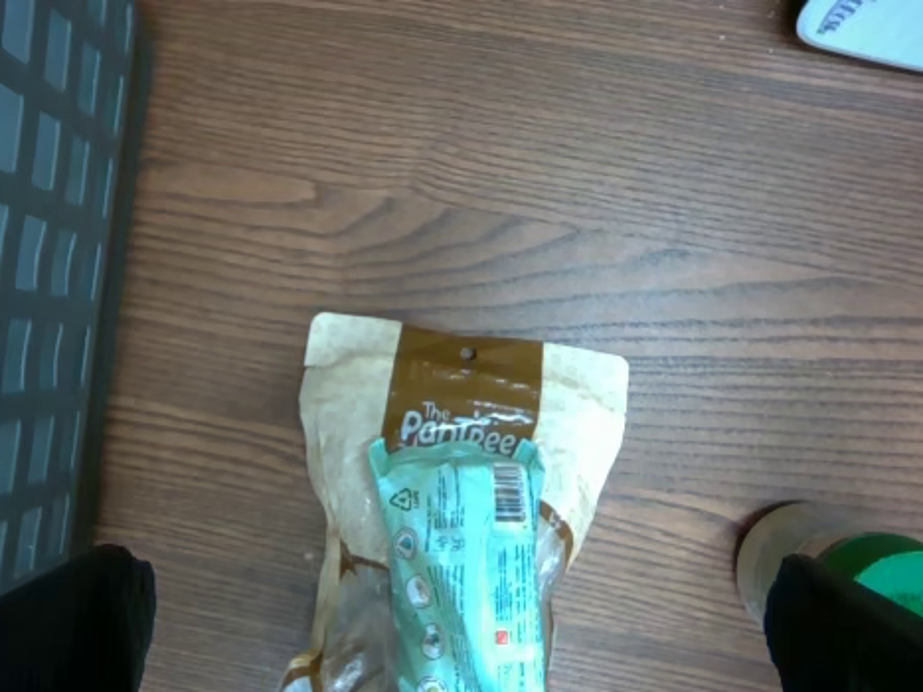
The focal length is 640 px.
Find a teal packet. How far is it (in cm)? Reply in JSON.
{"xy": [461, 491], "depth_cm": 26.6}
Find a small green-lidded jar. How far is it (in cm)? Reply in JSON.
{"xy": [896, 564], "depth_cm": 22.7}
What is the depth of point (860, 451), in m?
0.311
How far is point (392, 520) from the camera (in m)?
0.253
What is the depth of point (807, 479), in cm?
31.1
